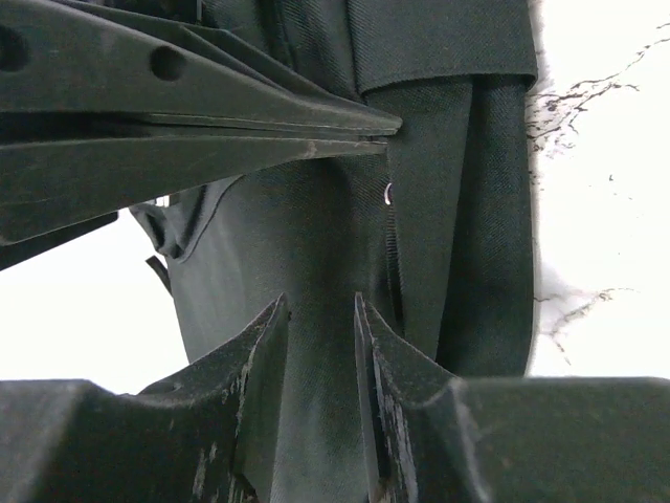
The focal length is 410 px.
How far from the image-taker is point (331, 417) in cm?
18.8

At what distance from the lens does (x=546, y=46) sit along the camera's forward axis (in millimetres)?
163

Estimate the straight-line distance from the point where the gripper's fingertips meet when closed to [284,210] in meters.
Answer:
0.046

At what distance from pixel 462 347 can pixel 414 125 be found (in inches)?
4.11

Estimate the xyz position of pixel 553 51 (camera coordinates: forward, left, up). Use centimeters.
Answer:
(16.1, -8.6, 8.0)

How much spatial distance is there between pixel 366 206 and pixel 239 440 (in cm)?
10.8

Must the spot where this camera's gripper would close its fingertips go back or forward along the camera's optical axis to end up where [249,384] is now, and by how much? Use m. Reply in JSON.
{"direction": "back", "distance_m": 0.063}

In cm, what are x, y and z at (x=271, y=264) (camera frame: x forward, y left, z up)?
(18.1, 2.9, -0.5)

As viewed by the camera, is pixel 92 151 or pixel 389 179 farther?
pixel 389 179

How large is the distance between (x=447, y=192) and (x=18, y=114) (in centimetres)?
13.0

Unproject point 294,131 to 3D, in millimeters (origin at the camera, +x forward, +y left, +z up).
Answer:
(127, 13, 38)

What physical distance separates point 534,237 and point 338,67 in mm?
111

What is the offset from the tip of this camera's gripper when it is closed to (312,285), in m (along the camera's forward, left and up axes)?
(0.027, 0.005, 0.006)

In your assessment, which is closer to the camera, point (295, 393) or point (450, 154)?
point (450, 154)

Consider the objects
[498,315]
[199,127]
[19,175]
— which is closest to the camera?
[19,175]

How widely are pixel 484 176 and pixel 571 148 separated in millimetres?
35

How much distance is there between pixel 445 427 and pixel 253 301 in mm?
165

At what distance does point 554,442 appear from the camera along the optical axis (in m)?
0.031

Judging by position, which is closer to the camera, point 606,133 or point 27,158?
point 27,158

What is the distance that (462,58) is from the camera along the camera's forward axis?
0.145m

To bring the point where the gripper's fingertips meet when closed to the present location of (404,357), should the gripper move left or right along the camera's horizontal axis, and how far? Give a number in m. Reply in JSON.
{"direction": "right", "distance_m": 0.021}

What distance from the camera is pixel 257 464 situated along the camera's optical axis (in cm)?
9.3

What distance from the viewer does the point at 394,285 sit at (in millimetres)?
165

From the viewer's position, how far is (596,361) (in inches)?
6.55

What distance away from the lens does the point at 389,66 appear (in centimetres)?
14.3

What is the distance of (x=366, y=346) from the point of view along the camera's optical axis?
0.105m

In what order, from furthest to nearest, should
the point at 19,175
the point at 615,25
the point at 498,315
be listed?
the point at 498,315 → the point at 615,25 → the point at 19,175
